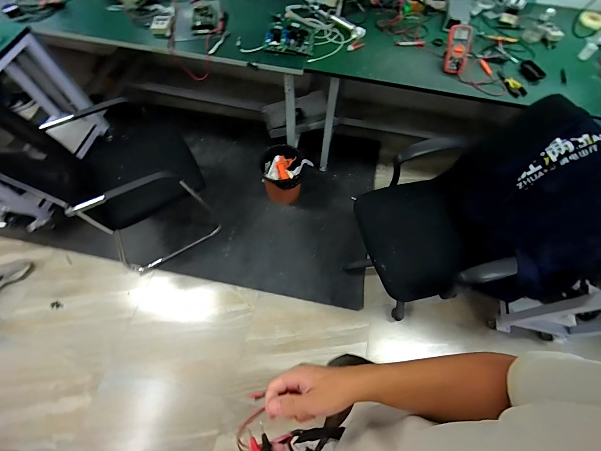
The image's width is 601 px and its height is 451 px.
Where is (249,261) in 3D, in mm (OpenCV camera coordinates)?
(-287, 205, 1609)

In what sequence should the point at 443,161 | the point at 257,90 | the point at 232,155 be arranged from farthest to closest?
the point at 257,90 > the point at 232,155 > the point at 443,161

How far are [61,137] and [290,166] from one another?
1.424m

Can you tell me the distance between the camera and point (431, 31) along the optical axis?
131.9 cm

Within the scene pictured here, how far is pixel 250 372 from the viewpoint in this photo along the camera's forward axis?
1392 mm

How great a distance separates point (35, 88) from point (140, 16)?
83.9 centimetres

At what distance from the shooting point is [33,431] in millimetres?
1245

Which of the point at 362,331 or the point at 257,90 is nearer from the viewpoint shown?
the point at 362,331

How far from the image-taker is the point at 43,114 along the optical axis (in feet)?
6.305

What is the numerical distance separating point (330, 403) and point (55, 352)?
5.459 ft

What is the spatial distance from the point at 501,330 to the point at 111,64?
2987 millimetres

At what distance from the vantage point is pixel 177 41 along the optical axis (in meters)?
1.274

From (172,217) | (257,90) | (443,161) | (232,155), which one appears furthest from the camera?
(257,90)

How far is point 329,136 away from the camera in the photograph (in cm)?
158.9

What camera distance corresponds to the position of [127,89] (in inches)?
80.14

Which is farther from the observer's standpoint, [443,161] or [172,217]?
[172,217]

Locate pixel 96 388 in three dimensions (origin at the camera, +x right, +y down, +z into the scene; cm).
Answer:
(-97.5, 77.6, 136.1)

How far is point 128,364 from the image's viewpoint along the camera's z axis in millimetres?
1419

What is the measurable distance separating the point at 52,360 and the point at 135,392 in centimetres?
43.7

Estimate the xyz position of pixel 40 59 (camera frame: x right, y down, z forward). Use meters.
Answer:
(-1.292, -0.824, 1.418)

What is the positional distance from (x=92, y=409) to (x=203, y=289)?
0.701 metres

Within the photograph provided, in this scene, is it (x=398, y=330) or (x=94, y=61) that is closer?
(x=398, y=330)

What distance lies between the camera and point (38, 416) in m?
1.272
